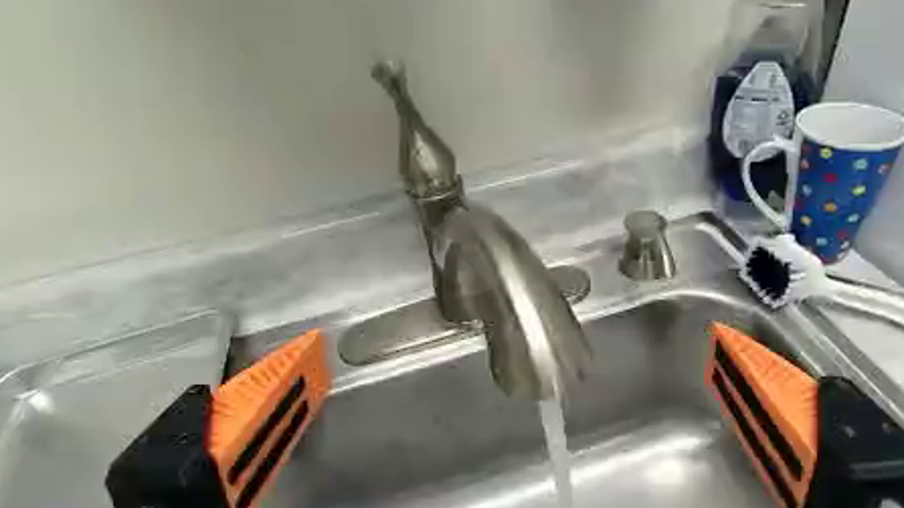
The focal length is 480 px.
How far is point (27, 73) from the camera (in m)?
0.365
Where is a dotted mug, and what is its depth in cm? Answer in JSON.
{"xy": [846, 144], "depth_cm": 43.7}
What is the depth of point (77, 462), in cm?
41.5
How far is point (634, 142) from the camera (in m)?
0.550
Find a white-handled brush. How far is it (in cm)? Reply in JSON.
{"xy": [779, 268], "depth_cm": 43.9}
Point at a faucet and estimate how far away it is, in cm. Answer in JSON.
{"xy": [490, 278], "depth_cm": 25.3}
